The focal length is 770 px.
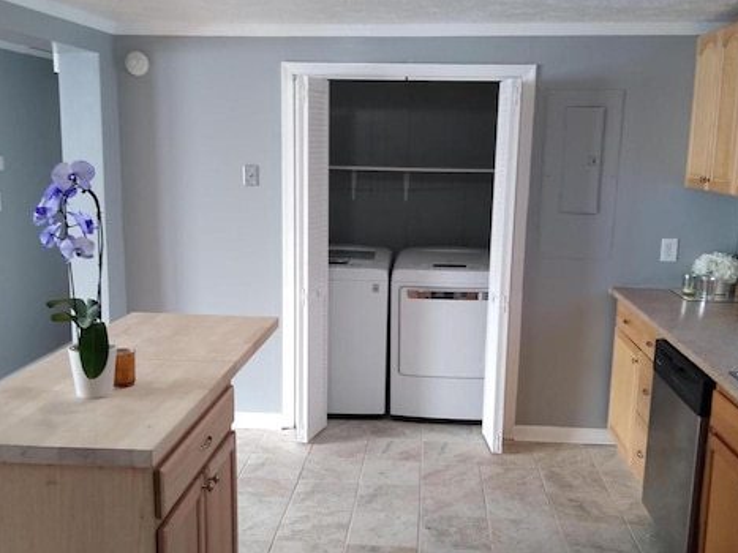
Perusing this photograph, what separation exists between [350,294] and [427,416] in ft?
2.67

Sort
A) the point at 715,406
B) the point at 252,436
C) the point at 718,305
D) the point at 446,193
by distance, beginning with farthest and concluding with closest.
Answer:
the point at 446,193 → the point at 252,436 → the point at 718,305 → the point at 715,406

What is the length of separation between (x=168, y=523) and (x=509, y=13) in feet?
8.70

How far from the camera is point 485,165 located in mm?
4889

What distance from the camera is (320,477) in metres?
3.60

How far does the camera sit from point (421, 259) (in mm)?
4421

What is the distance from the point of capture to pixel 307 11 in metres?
3.45

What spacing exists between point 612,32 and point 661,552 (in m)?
2.35

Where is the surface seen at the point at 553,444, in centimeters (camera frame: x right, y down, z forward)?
(97, 88, 403)

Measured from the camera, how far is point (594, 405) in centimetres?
403

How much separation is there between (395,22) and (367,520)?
2.29 metres

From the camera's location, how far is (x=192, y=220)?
406cm

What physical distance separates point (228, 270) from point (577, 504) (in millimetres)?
2079

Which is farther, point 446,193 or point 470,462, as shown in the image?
point 446,193

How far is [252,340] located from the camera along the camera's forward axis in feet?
7.92

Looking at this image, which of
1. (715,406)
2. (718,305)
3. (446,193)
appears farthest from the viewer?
(446,193)

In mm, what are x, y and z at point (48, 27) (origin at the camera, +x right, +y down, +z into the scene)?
(-1344, -1041, 3273)

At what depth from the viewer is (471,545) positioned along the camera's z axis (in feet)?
9.81

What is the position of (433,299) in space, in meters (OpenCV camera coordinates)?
(0.35, 0.13, 4.25)

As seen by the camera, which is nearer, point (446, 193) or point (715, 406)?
point (715, 406)

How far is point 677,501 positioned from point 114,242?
2901 mm

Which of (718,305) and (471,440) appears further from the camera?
(471,440)

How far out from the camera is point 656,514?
2.92 meters
